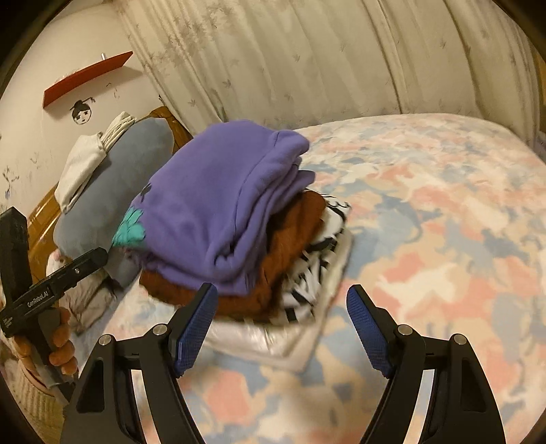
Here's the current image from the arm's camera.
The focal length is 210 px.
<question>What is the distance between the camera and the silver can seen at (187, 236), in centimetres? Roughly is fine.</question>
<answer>No silver can in view, so I can't say.</answer>
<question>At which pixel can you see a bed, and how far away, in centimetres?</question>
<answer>(443, 212), 42 centimetres</answer>
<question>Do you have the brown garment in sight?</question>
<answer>Yes</answer>
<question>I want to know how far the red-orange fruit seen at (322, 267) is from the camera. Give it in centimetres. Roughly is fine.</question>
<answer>I can't find the red-orange fruit in this picture.</answer>
